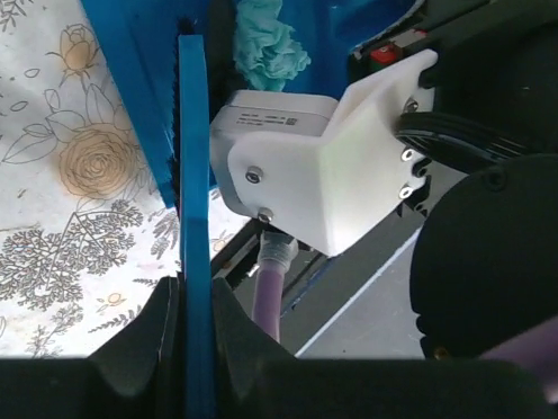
Q1. dist the surface at (55, 310) to the surface at (119, 160), in centimetres?
A1. 9.7 cm

Q2. does the surface at (498, 305) sit closer to the lens than the surface at (55, 310) does
A2. Yes

Q3. Which sits closer to the camera, the surface at (294, 292) or the surface at (416, 128), in this frame?
A3. The surface at (416, 128)

Q4. distance camera the surface at (119, 160)
(in centimetres)
A4. 23.7 cm

